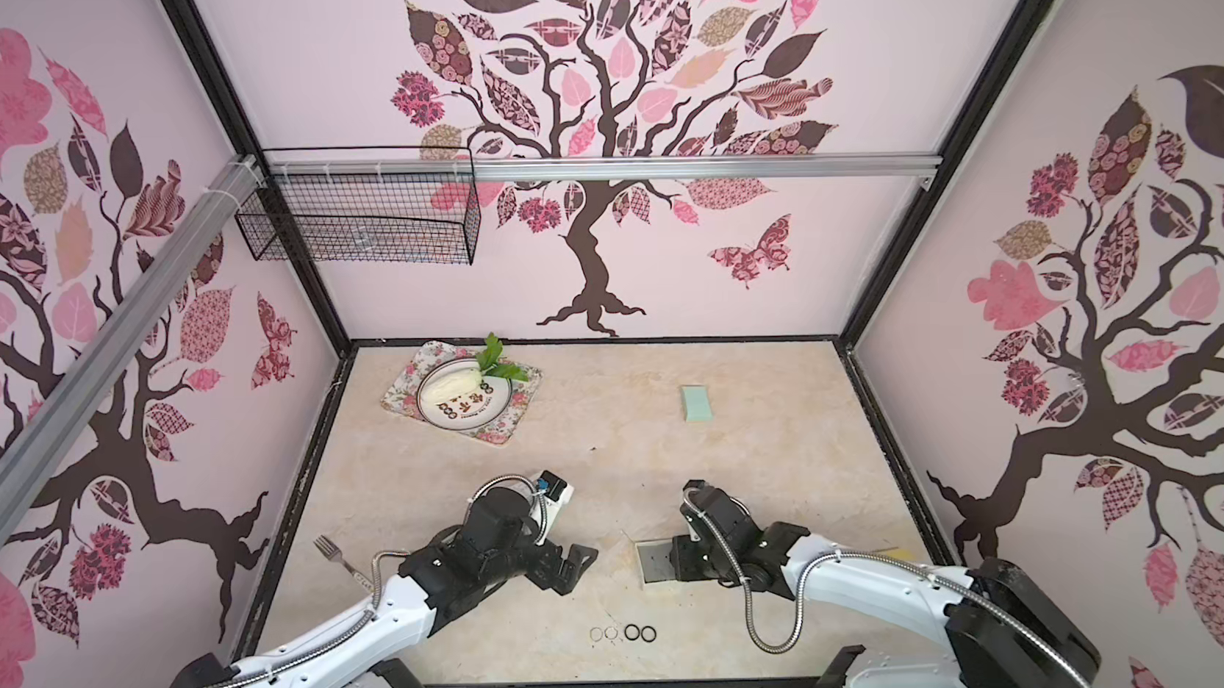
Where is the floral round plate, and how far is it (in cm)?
(456, 395), 109.4 cm
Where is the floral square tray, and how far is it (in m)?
(445, 385), 1.082 m
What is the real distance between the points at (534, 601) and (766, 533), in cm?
40.4
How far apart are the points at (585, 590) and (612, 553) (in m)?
0.08
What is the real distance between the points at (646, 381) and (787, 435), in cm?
30.6
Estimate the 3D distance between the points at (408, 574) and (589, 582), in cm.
38.5
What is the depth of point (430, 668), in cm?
80.1
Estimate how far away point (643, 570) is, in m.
0.86
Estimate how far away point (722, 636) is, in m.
0.83
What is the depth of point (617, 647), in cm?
81.9
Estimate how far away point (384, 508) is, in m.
0.96
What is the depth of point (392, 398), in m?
1.12
